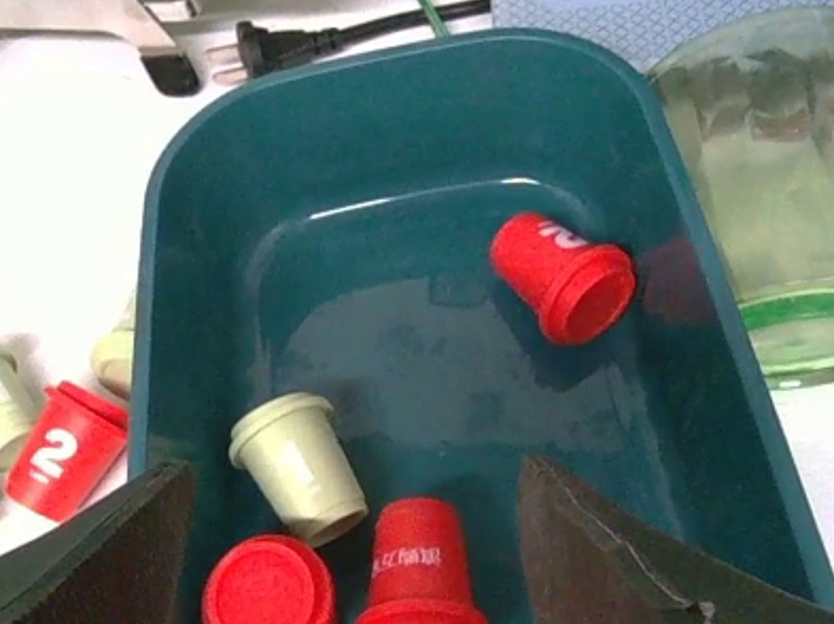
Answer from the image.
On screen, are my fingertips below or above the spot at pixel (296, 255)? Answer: below
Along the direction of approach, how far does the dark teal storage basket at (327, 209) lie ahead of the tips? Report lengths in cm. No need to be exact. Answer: roughly 18 centimetres
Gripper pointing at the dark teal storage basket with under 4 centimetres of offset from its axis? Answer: no
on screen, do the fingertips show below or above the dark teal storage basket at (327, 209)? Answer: below
